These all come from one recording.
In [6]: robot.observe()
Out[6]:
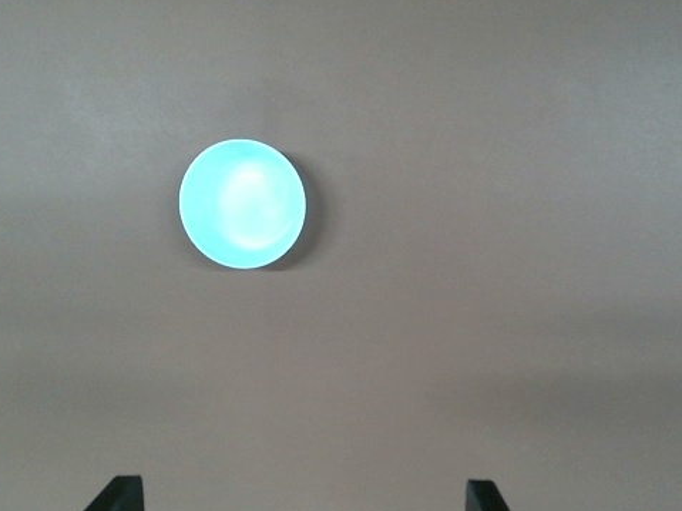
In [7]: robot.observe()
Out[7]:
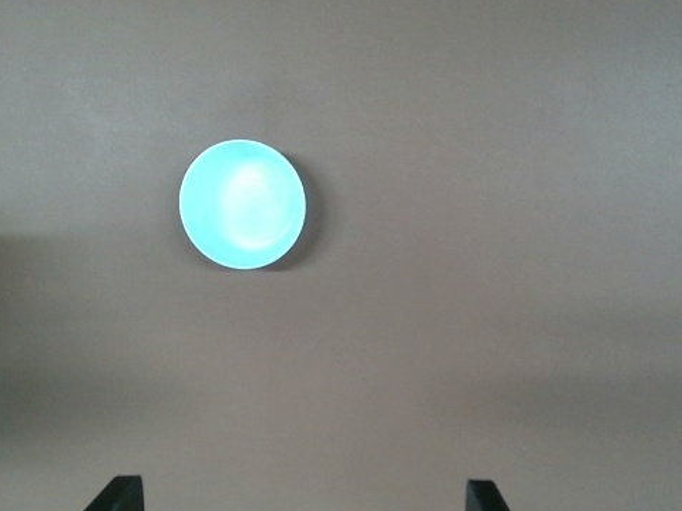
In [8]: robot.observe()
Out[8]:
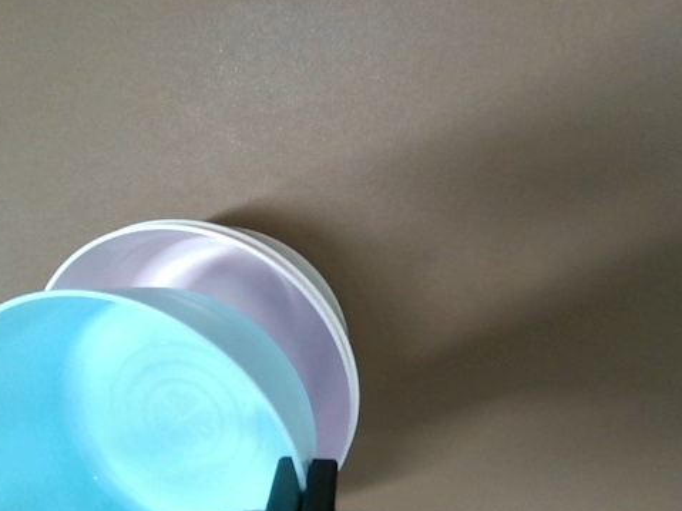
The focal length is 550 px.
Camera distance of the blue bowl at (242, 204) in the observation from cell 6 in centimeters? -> 55.3
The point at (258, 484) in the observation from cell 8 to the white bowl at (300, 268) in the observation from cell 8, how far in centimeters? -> 8.2
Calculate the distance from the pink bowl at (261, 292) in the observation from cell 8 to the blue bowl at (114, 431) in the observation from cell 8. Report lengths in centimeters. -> 7.4
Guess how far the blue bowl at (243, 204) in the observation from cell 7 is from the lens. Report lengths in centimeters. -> 55.3
